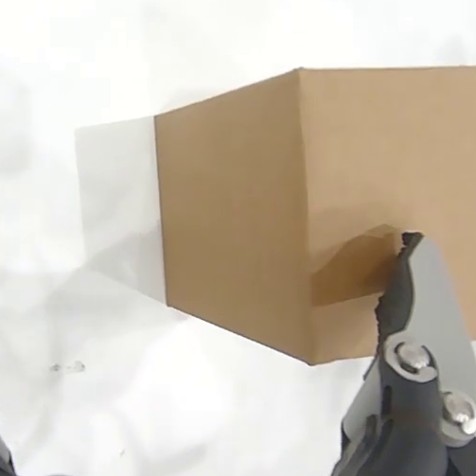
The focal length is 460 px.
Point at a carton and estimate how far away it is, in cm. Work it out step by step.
Location: (398, 171)
Edges: (352, 69), (355, 357)
Size in pixels = √((355 - 352)² + (357 - 69)²) = 288 px
Real size ≈ 8.0 cm
Distance = focal length × real size / size in pixels = 460 × 8.0 / 288 = 12.8 cm
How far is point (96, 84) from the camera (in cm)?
17.1
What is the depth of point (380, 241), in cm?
12.5
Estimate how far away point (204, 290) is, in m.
0.166
